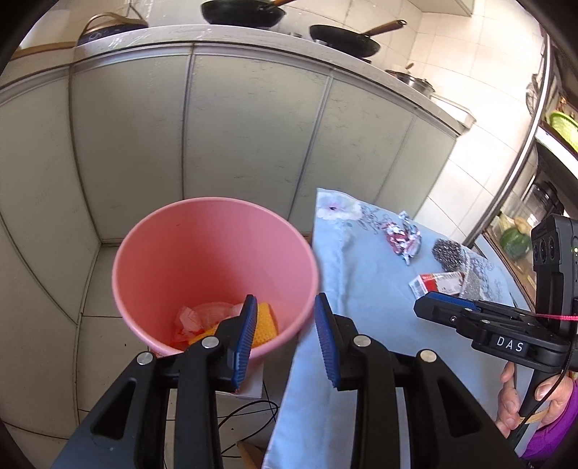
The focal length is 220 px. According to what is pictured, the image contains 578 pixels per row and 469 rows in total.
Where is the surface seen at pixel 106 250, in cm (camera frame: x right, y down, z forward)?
(-73.1, 2.4, 67.6)

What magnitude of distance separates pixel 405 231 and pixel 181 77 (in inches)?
24.53

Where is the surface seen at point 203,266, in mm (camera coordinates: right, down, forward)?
(-140, 36, 352)

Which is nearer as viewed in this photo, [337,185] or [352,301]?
[352,301]

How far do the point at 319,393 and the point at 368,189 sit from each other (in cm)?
88.2

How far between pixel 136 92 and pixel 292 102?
1.476 feet

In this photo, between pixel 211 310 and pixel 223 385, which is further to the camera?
pixel 211 310

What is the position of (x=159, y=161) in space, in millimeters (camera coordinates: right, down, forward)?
(-386, -251, 555)

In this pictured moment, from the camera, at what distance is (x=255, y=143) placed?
61.9 centimetres

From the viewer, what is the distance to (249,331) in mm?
93

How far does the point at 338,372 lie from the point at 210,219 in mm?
287

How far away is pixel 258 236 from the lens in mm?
317

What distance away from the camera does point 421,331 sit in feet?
0.750

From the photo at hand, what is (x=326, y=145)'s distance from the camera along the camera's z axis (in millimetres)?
693

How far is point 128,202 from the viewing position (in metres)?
0.603

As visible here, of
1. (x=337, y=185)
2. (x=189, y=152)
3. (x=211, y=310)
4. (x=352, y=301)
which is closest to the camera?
(x=352, y=301)

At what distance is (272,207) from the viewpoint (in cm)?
82.4

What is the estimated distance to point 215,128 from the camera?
1.796 feet

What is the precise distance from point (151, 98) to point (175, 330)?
0.573 metres

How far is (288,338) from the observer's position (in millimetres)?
177

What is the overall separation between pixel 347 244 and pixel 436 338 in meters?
0.182

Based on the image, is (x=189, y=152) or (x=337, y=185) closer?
(x=189, y=152)

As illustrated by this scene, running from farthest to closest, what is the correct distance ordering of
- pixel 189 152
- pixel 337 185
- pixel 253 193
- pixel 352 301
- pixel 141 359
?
pixel 337 185, pixel 253 193, pixel 189 152, pixel 352 301, pixel 141 359
